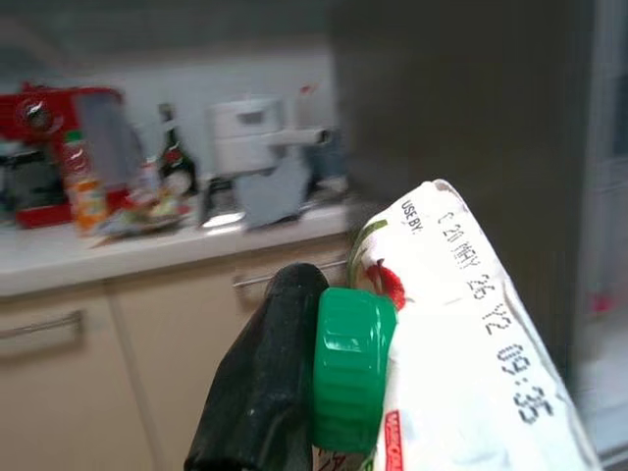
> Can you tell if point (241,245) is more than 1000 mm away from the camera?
No
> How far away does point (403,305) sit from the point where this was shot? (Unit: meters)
Approx. 0.073 m
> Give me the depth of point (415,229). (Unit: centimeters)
Approx. 8.3 cm
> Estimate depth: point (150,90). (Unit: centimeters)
Approx. 93.1 cm
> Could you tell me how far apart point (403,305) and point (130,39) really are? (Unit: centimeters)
Approx. 103.5 cm
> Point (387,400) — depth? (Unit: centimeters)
Approx. 6.3 cm
